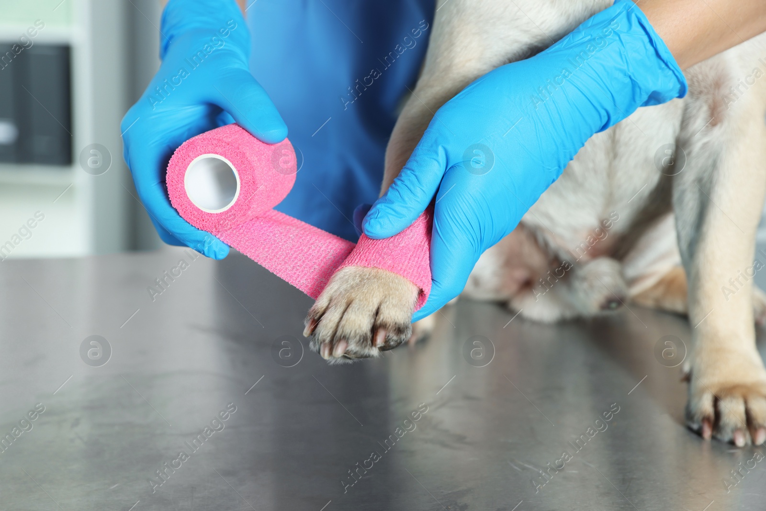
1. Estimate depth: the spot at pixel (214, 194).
23.5 inches from the camera.
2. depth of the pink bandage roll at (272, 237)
23.2 inches from the camera.
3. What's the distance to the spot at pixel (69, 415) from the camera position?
Somewhere near 24.6 inches.
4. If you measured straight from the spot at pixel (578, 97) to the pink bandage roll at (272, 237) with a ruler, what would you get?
That's roughly 8.2 inches.
